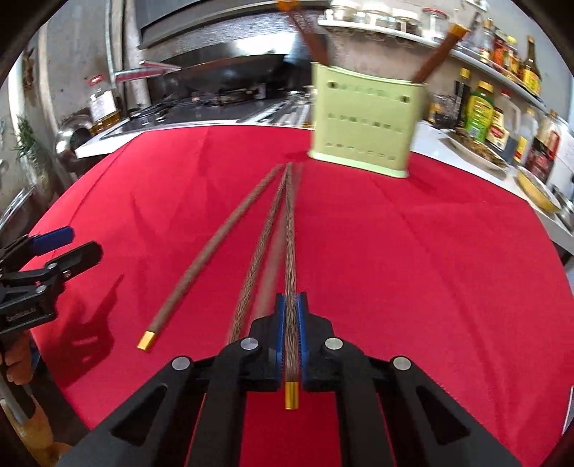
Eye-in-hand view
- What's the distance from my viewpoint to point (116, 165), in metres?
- Point (116, 165) sits about 0.330 m away.
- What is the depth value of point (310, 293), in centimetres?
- Somewhere near 15.3 cm.
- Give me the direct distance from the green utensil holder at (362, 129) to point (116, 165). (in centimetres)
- roughly 46.1 cm
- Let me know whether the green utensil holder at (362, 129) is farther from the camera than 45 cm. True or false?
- False.
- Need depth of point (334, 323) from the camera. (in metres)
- Point (334, 323) sits about 0.137 m away.
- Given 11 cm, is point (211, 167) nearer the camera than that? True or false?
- False.
